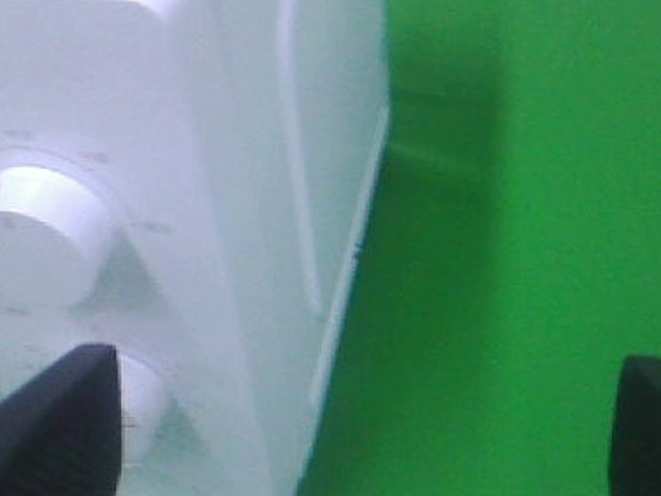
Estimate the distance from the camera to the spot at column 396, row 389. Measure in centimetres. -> 41.6 centimetres.
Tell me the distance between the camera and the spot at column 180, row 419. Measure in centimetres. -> 30.0 centimetres.
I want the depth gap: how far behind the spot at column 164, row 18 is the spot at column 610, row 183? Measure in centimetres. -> 30.1 centimetres.
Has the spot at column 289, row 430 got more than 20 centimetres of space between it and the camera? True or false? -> True.
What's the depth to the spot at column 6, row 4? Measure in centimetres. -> 20.2 centimetres.
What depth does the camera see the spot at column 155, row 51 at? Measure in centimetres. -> 20.4 centimetres.
